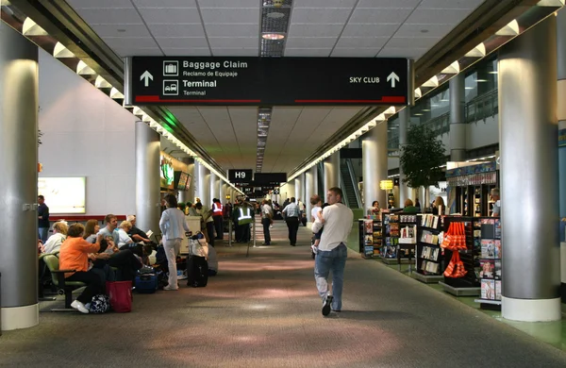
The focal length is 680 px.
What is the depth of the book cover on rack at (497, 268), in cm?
925.0
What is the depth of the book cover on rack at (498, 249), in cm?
930.5
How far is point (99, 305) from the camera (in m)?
9.062
